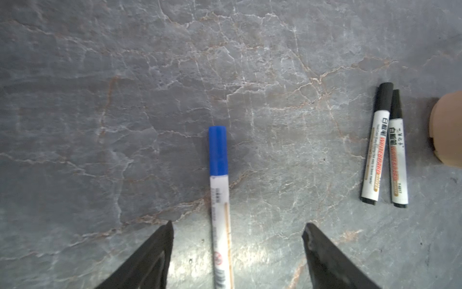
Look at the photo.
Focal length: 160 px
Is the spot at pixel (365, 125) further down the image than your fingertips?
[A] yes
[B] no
[B]

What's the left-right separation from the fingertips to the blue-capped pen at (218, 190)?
left 1 centimetre

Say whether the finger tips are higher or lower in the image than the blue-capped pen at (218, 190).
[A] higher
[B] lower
[B]

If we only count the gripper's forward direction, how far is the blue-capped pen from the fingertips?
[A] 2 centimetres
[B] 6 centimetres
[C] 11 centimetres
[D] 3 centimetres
[D]

